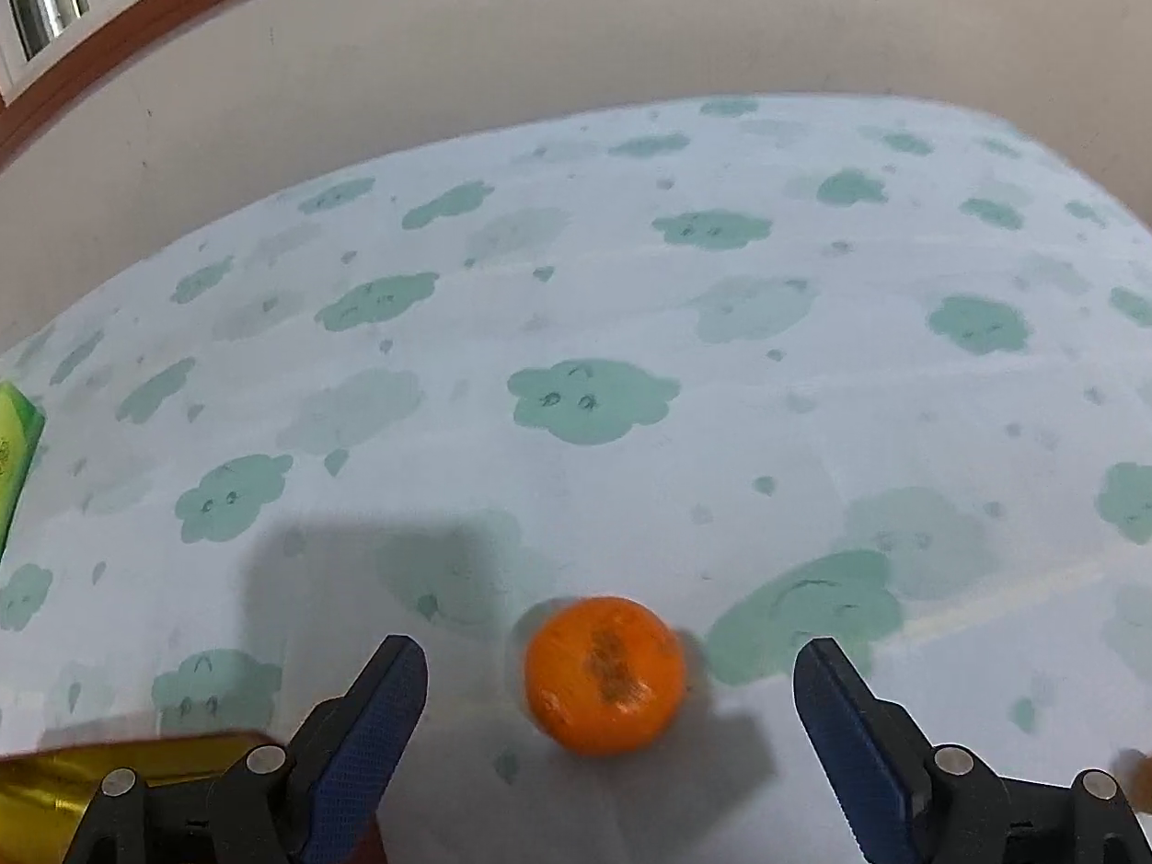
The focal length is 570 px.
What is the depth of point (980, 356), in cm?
22.3
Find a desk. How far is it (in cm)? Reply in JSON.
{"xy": [791, 384], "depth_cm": 21.7}
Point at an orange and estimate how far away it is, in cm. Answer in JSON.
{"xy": [604, 675], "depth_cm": 12.9}
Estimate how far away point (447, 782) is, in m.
0.143
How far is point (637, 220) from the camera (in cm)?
29.4
